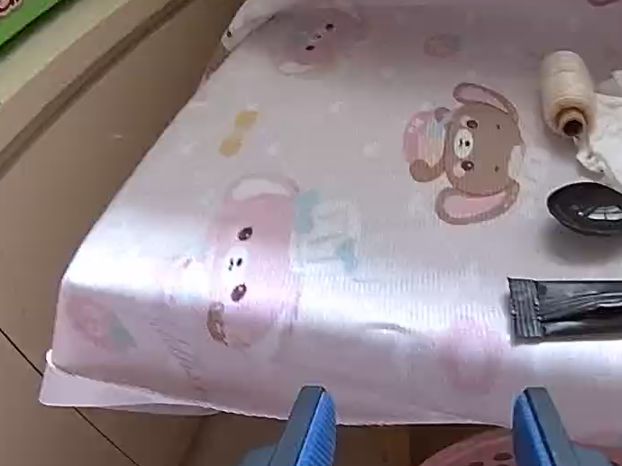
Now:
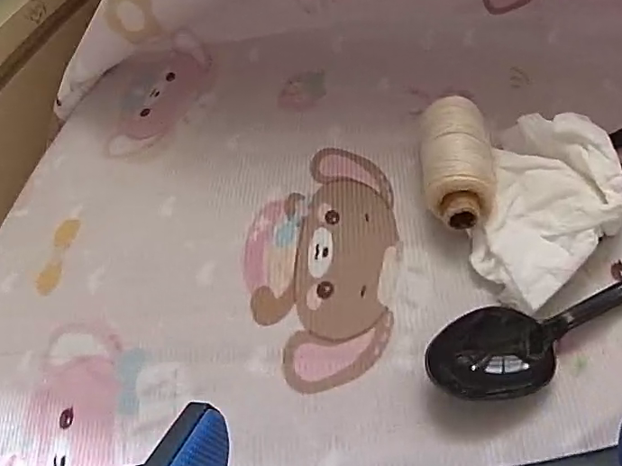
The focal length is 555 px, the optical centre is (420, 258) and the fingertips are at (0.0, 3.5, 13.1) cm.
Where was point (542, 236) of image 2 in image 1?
out of view
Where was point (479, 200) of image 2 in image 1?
[584, 115]
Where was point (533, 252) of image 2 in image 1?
out of view
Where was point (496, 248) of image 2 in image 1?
[596, 149]
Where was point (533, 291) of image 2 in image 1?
out of view
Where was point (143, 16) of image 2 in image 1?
out of view
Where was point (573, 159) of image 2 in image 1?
out of view
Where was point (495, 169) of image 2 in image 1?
[595, 102]
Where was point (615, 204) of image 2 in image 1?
out of view
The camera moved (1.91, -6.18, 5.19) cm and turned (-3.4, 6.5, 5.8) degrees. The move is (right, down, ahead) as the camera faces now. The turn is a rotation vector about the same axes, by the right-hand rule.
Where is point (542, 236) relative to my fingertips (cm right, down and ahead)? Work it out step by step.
In image 1: out of view, so can't triangulate
Depth ≈ 17.2 cm
Right of the camera = (x - centre x) * depth / focal length = (542 - 420) * 17.2 / 555 = 3.8 cm
Down from the camera = (y - centre y) * depth / focal length = (236 - 258) * 17.2 / 555 = -0.7 cm
From the fingertips = (right, down, depth) - fingertips = (3.8, -0.7, 17.2) - (0.0, 3.5, 13.1) = (3.8, -4.2, 4.1) cm
If I closed now, would that point be between the fingertips? no
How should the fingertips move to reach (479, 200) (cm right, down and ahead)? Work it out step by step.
In image 1: (584, 115)
Lens distortion: too large to triangulate
Depth ≈ 17.7 cm
Right of the camera = (x - centre x) * depth / focal length = (479 - 420) * 17.7 / 555 = 1.9 cm
Down from the camera = (y - centre y) * depth / focal length = (200 - 258) * 17.7 / 555 = -1.8 cm
From the fingertips = (right, down, depth) - fingertips = (1.9, -1.8, 17.7) - (0.0, 3.5, 13.1) = (1.9, -5.3, 4.6) cm
If I closed now, would that point be between the fingertips? no
